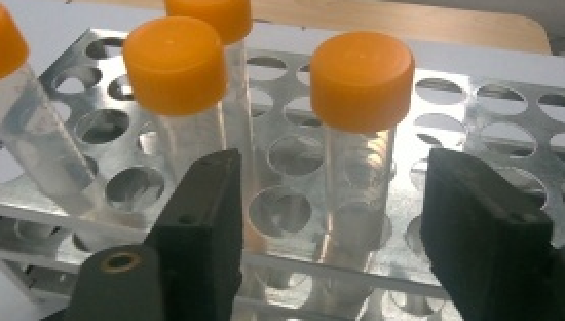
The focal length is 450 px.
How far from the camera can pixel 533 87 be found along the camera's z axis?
17.4 cm

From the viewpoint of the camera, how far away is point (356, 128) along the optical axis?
9.0 cm

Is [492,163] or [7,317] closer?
[492,163]

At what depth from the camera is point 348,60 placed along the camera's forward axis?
0.289 feet

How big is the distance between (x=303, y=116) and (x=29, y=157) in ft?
0.285

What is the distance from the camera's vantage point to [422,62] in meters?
0.317

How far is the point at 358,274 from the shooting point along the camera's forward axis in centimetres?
11.8

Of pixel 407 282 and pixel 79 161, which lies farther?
pixel 79 161

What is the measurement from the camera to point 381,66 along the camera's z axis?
0.086m

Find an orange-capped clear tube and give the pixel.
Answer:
(358,136)

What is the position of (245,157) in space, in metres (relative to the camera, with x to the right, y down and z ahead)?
(-0.011, -0.001, 0.142)

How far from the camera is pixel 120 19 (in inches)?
14.46

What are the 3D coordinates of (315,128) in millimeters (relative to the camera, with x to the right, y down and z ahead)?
(12, -11, 157)

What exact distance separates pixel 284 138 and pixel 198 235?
0.280 feet

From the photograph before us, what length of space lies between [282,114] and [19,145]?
82mm

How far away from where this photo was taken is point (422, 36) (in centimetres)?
38.1

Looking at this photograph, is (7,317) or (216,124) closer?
(216,124)

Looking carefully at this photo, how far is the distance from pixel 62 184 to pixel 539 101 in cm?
17.0
